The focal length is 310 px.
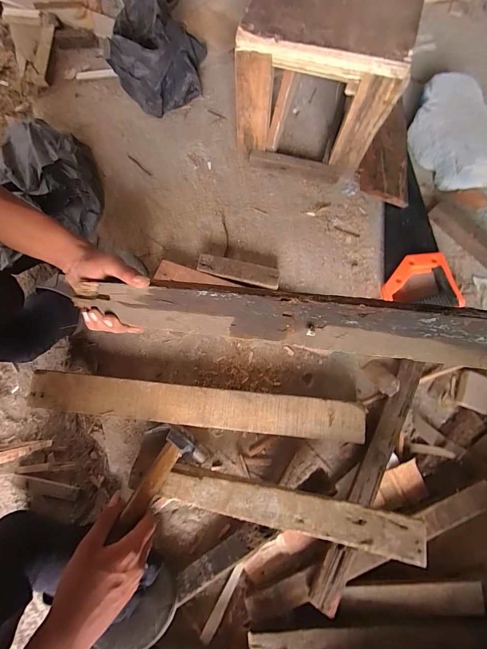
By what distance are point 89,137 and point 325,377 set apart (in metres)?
0.649

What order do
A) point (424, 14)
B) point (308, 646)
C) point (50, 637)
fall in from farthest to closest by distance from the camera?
1. point (424, 14)
2. point (308, 646)
3. point (50, 637)

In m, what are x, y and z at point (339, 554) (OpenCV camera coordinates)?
(0.119, 0.288, 0.405)

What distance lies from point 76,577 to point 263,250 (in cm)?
49.8

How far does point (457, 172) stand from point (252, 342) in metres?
0.468

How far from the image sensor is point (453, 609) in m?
0.402

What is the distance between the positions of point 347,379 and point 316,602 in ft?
0.924

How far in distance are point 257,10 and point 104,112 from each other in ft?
1.243

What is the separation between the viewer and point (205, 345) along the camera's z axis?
0.507 m

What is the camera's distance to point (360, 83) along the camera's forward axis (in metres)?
0.398

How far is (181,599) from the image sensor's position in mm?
409

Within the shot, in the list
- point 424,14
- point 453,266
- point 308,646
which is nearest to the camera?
point 308,646

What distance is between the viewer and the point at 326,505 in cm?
39.0

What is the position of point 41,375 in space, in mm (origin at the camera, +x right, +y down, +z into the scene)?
(-307, 75, 461)

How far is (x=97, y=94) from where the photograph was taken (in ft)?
2.037

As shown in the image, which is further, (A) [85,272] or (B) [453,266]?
(B) [453,266]

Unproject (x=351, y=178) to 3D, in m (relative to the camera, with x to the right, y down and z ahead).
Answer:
(0.204, -0.282, 0.576)

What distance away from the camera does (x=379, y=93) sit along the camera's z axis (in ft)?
1.333

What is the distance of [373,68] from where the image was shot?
1.239 ft

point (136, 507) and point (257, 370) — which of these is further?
point (257, 370)

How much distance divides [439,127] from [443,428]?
520mm

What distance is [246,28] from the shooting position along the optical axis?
378 millimetres

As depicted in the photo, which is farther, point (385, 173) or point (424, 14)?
point (424, 14)
